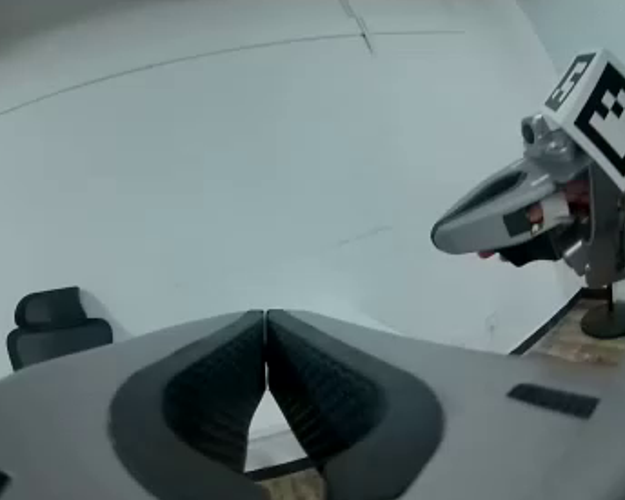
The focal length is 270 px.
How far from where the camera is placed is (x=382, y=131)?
0.489 m

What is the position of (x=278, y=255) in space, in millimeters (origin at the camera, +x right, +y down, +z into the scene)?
(-54, 10, 454)

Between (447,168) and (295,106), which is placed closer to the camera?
(295,106)

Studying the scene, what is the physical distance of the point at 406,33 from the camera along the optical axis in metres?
0.490

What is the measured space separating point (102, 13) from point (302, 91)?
43.2 cm

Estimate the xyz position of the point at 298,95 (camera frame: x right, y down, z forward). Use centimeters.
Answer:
(-1.7, -27.1, 43.2)

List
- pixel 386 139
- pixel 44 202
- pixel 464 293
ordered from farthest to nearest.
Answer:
pixel 464 293 > pixel 386 139 > pixel 44 202

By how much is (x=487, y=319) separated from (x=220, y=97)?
2.434 ft

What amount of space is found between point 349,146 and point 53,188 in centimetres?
52.8

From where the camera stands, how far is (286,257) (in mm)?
458

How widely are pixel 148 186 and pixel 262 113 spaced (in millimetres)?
229

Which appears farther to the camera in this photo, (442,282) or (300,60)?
(442,282)

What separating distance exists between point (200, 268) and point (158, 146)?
21.1 centimetres

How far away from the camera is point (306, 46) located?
42.4 centimetres

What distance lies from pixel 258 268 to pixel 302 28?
0.460 metres

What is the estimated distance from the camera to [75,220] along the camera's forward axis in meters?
0.346

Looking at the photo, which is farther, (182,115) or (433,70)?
(433,70)

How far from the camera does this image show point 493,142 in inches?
22.83

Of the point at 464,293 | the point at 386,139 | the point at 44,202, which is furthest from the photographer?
the point at 464,293

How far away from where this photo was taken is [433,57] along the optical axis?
1.692 ft

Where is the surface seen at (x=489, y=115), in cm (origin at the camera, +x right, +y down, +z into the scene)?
(44.6, -29.9, 57.4)

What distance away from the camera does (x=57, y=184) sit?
1.073 ft

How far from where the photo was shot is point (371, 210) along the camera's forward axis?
496mm
